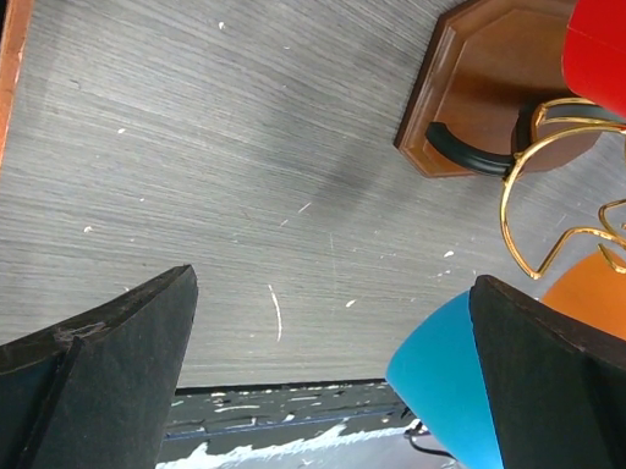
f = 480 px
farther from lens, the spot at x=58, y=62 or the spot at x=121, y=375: The spot at x=58, y=62
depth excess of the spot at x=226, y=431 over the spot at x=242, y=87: 24 centimetres
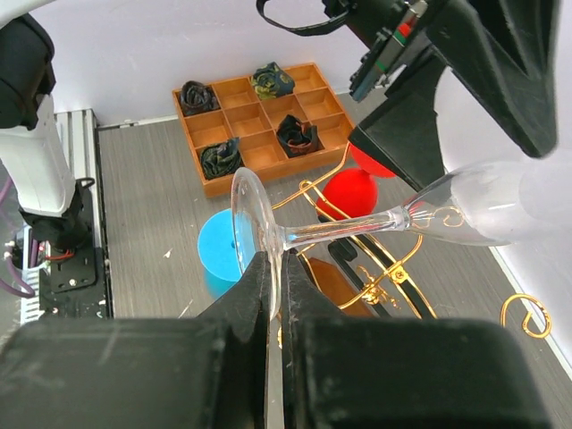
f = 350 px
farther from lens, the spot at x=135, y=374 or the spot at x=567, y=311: The spot at x=567, y=311
